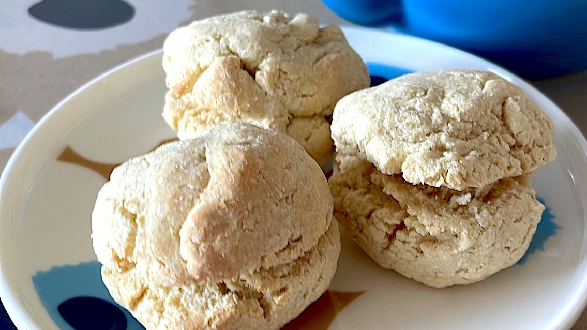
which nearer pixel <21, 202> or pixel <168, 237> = pixel <168, 237>
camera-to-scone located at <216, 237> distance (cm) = 32.5
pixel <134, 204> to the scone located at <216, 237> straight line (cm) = 2.9
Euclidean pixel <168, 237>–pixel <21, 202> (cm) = 7.7
